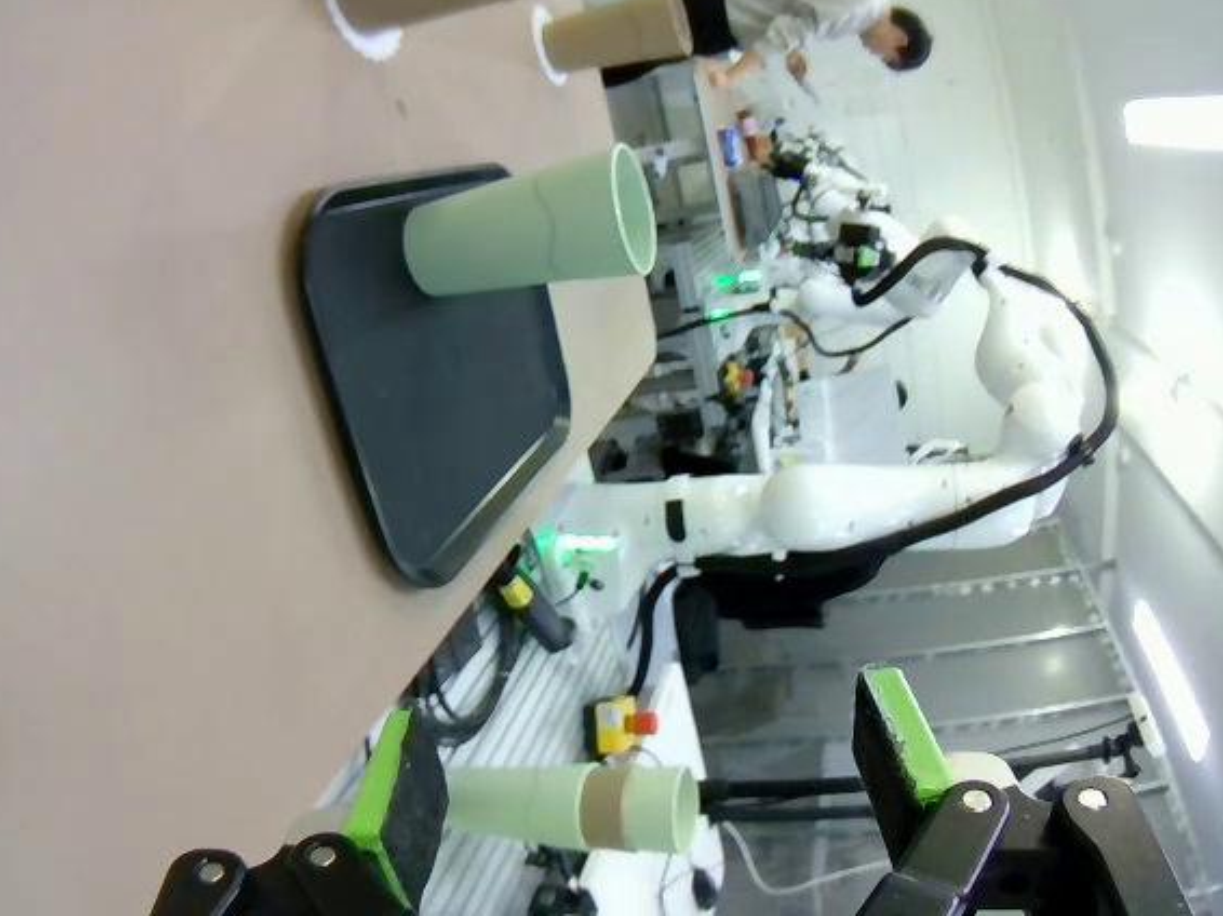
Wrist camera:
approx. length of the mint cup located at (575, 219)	17.3 cm
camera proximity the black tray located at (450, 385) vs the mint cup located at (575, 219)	the mint cup
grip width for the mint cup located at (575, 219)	7.1 cm
